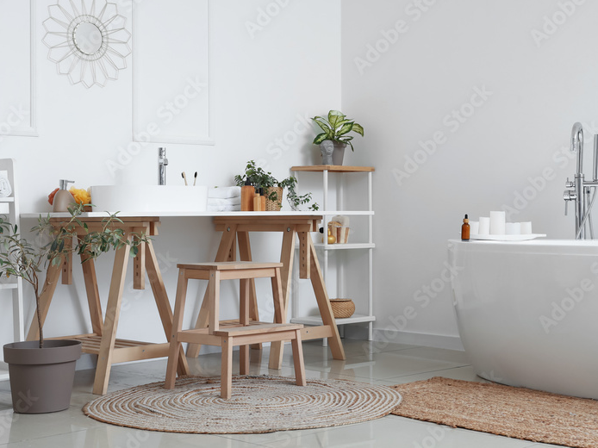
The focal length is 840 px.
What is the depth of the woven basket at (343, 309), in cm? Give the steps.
Opposite edges: (331, 308), (355, 308)
True size ≈ 13.2 cm
Apparent size = 355 - 331 = 24 px
Depth = focal length * true size / apparent size = 840 * 13.2 / 24 = 462.0 cm
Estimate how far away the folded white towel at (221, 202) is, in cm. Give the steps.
Opposite edges: (207, 199), (240, 203)
True size ≈ 16.7 cm
Apparent size = sqrt((240 - 207)^2 + (203 - 199)^2) = 33 px
Depth = focal length * true size / apparent size = 840 * 16.7 / 33 = 425.1 cm
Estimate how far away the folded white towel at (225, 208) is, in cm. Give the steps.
Opposite edges: (206, 208), (240, 207)
True size ≈ 16.9 cm
Apparent size = sqrt((240 - 206)^2 + (208 - 207)^2) = 34 px
Depth = focal length * true size / apparent size = 840 * 16.9 / 34 = 417.5 cm
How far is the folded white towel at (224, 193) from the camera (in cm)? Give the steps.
Opposite edges: (207, 193), (240, 191)
True size ≈ 16.7 cm
Apparent size = sqrt((240 - 207)^2 + (193 - 191)^2) = 33 px
Depth = focal length * true size / apparent size = 840 * 16.7 / 33 = 425.1 cm
